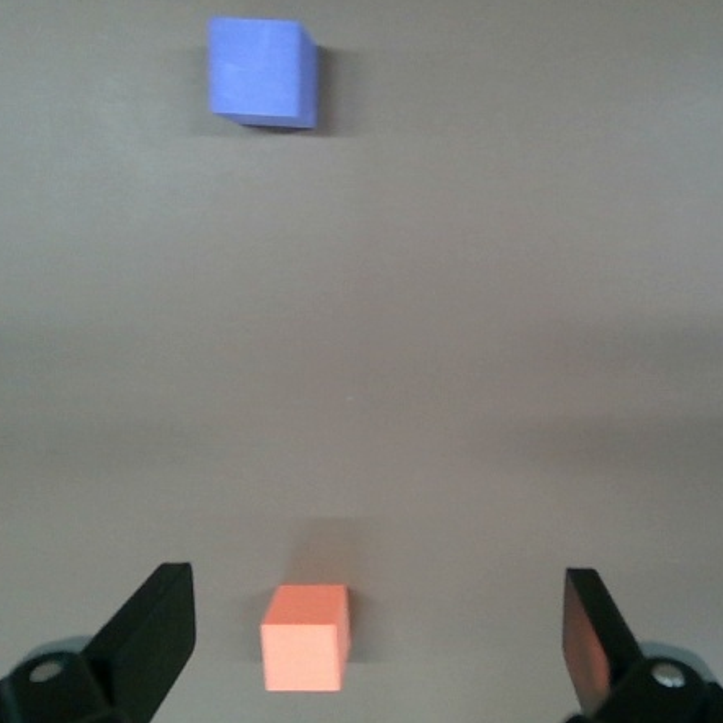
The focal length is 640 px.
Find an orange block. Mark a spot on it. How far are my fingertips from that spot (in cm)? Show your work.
Where the fingertips would meet: at (384, 579), depth ≈ 16.4 cm
Orange block: at (306, 637), depth ≈ 52.3 cm
Forward = object depth - fingertip depth = 52.3 - 16.4 = 35.9 cm
Right of the fingertips ≈ -8.8 cm
Down from the fingertips ≈ 17.9 cm
Straight-line distance = sqrt(forward^2 + right^2 + down^2) = sqrt(35.9^2 + (-8.8)^2 + 17.9^2) = 41.1 cm
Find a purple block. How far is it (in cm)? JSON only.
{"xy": [259, 69], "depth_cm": 41.4}
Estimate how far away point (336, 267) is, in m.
0.51
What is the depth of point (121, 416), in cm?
53.6
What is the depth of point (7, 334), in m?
0.52
